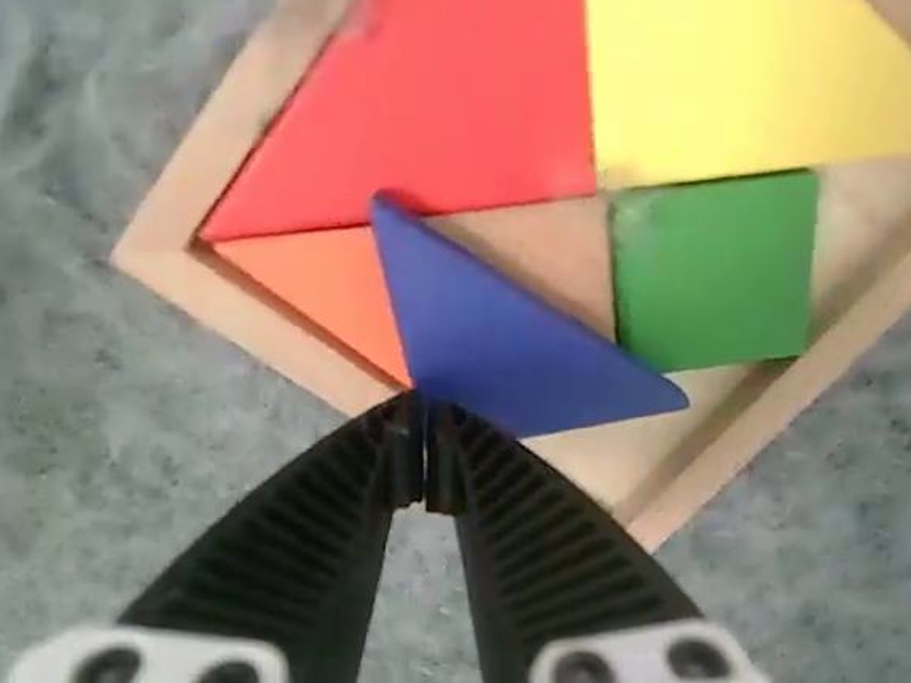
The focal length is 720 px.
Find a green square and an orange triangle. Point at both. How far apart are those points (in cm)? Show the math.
Green square: at (717, 271), depth ~ 13.1 cm
Orange triangle: at (317, 293), depth ~ 13.0 cm
Offset in the image plane ~ 7.3 cm
Depth offset = 13.1 - 13.0 = 0.1 cm
Total distance = sqrt(offset in the image plane**2 + depth offset**2) = sqrt(7.3**2 + 0.1**2) = 7.3 cm
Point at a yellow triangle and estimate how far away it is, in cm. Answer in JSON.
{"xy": [739, 32], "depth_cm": 11.9}
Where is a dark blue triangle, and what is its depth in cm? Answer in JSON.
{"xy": [500, 339], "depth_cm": 12.9}
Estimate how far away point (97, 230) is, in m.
0.133
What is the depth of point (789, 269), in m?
0.132
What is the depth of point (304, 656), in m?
0.076
